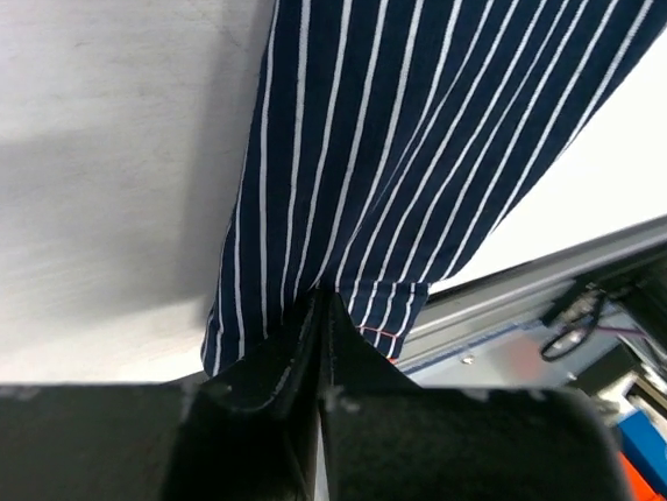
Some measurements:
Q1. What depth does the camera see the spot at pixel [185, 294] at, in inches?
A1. Approx. 5.3 inches

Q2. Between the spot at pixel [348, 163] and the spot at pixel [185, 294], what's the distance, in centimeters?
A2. Approx. 6.2 centimeters

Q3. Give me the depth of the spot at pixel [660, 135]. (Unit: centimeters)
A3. Approx. 20.0 centimeters

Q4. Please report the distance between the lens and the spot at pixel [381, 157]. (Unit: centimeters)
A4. Approx. 11.5 centimeters

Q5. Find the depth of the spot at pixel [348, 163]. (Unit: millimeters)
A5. Approx. 113 millimeters

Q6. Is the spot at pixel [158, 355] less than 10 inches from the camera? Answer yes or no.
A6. Yes

